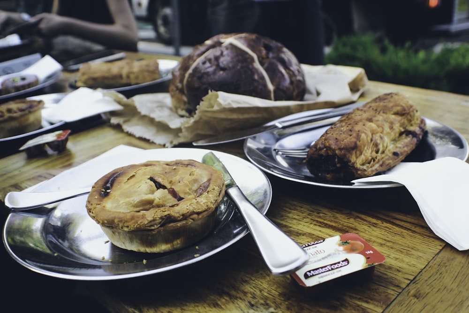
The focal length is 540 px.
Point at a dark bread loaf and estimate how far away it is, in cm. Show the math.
Position in the image: (237, 71)
Edges: (173, 77), (299, 65)
Size in pixels = √((299 − 173)² + (77 − 65)²) = 127 px
Real size ≈ 17.1 cm
Distance from the camera = focal length × real size / size in pixels = 540 × 17.1 / 127 = 72.7 cm
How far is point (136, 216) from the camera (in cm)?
45.8
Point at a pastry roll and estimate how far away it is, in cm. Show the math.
Position in the image: (367, 139)
Edges: (309, 170), (418, 112)
Size in pixels = √((418 − 309)² + (170 − 112)²) = 123 px
Real size ≈ 12.8 cm
Distance from the camera = focal length × real size / size in pixels = 540 × 12.8 / 123 = 56.2 cm
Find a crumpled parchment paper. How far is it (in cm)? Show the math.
Position in the image: (233, 107)
Edges: (113, 124), (366, 83)
Size in pixels = √((366 − 113)² + (124 − 83)²) = 256 px
Real size ≈ 34.7 cm
Distance from the camera = focal length × real size / size in pixels = 540 × 34.7 / 256 = 73.2 cm
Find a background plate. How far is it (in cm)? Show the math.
Position in the image: (143, 86)
Edges: (71, 88), (177, 64)
Size in pixels = √((177 − 71)² + (88 − 64)²) = 109 px
Real size ≈ 18.3 cm
Distance from the camera = focal length × real size / size in pixels = 540 × 18.3 / 109 = 90.7 cm
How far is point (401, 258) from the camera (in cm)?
47.7
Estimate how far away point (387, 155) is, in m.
0.56
